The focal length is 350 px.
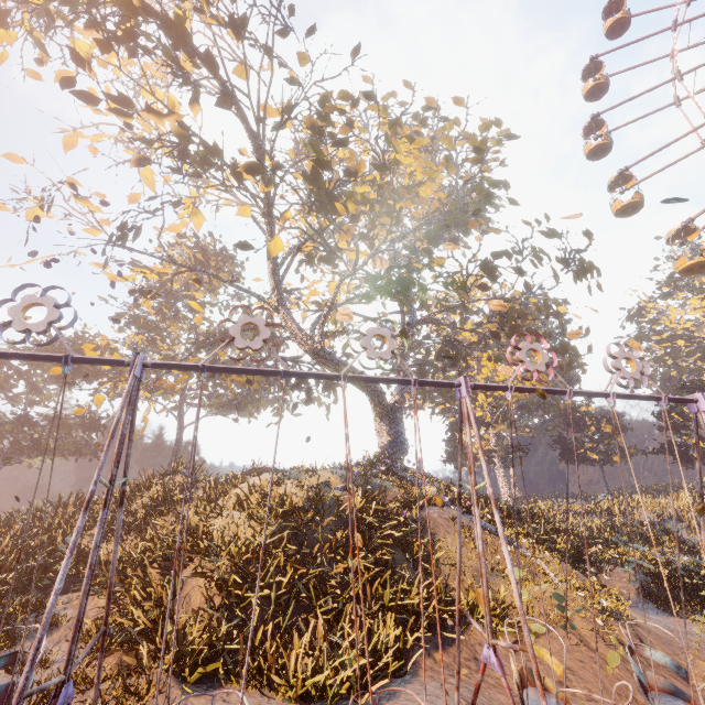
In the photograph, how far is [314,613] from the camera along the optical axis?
9.36 m

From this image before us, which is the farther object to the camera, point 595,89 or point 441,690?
point 595,89

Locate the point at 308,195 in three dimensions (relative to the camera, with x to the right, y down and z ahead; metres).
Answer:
(-1.69, -6.10, 13.69)

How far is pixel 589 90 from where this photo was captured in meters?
26.5

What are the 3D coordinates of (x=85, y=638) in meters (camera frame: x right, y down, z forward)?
(-7.64, 8.17, 10.08)

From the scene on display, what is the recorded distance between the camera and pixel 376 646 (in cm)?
851

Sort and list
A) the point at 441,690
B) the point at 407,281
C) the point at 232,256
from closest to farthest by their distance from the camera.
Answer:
the point at 441,690 < the point at 407,281 < the point at 232,256

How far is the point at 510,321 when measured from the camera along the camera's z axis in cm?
2416

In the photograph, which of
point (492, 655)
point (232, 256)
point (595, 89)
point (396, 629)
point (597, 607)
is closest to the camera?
point (492, 655)

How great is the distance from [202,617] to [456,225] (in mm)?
30210

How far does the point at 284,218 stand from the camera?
1636 cm

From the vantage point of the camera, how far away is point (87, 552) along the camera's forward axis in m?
15.6

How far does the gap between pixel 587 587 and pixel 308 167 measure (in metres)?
21.0

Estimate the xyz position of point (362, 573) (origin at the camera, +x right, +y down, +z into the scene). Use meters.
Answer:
(0.31, 6.63, 10.58)

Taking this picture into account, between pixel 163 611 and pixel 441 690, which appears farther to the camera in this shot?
pixel 163 611

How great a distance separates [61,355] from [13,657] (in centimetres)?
547

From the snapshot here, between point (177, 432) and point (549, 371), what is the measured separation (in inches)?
1602

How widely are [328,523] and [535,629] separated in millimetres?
6239

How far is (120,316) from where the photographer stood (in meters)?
31.0

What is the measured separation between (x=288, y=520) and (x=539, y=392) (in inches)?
365

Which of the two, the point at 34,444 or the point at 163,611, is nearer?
the point at 163,611

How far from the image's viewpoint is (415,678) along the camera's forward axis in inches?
324

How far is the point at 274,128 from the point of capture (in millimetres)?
15578
